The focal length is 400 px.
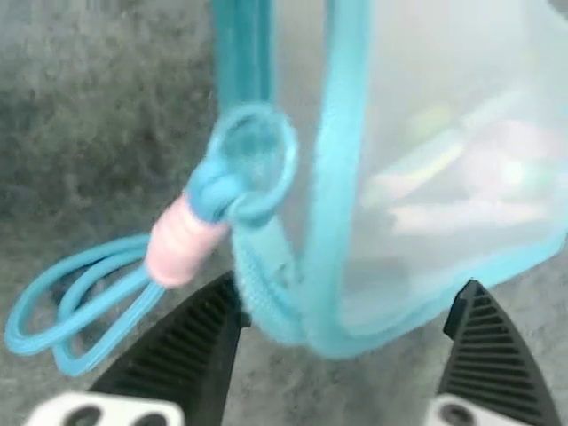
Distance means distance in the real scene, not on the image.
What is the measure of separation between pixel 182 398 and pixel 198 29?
15.2 centimetres

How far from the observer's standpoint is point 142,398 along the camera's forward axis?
7.9 cm

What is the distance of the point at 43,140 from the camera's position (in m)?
0.16

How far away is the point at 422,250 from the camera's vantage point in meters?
0.19

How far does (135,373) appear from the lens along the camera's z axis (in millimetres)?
83

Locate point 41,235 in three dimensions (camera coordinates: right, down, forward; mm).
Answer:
(-99, 9, 158)

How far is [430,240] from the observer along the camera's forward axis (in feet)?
0.64

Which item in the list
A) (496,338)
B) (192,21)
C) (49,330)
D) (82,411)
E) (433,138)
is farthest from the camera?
(433,138)

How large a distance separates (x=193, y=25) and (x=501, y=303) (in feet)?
0.71

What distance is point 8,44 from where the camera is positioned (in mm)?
155

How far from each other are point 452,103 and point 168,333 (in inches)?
6.89

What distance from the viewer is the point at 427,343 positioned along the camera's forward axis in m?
0.21

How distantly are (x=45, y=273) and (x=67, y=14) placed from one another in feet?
0.34

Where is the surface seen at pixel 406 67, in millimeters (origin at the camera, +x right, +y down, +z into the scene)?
(54, -69, 192)

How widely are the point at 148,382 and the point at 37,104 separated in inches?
5.12

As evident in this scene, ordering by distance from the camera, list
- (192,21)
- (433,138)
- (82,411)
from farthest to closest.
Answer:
(433,138)
(192,21)
(82,411)

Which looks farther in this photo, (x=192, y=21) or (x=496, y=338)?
(x=192, y=21)

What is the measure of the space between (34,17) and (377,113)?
0.15m

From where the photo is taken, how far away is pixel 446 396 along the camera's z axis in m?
0.08

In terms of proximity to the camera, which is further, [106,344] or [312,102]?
[312,102]

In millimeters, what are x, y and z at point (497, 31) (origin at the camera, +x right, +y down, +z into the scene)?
(109, -97, 214)

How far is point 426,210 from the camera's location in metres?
0.20

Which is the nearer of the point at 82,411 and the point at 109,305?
the point at 82,411
